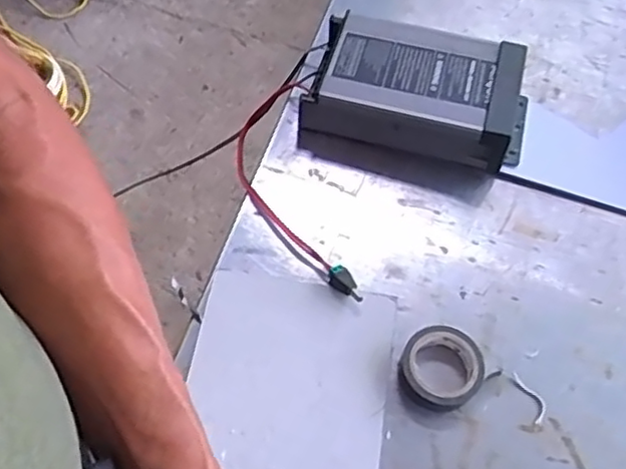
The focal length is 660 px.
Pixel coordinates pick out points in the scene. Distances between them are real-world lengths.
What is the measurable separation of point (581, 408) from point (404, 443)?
0.430ft

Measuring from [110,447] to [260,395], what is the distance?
0.506 ft

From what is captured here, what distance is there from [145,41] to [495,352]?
1444 millimetres

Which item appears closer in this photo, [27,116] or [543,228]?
[27,116]

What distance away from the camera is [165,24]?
5.637 ft

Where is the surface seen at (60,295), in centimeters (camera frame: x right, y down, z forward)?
(-12.1, 2.9, 31.8)

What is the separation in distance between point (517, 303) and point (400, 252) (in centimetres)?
9.7

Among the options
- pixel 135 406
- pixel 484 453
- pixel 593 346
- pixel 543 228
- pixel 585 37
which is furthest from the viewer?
pixel 585 37

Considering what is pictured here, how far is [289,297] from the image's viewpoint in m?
0.50

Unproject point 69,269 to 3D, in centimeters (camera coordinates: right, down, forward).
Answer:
(-11.6, 1.7, 31.6)

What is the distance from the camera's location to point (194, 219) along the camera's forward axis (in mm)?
1424

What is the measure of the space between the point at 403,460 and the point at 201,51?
55.54 inches

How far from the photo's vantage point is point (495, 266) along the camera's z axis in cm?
52.5

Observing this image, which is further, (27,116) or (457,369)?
(457,369)

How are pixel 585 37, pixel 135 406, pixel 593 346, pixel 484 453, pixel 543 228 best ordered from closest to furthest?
pixel 135 406 < pixel 484 453 < pixel 593 346 < pixel 543 228 < pixel 585 37

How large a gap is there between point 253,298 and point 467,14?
390 mm

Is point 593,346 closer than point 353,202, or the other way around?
point 593,346

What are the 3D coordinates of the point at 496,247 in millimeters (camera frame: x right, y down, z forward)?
(148, 10, 535)

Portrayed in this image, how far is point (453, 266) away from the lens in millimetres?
523

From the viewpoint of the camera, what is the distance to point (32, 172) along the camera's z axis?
1.039 ft

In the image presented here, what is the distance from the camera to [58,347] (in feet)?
1.05

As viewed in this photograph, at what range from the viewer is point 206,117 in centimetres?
156.5

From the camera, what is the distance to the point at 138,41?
1686 millimetres
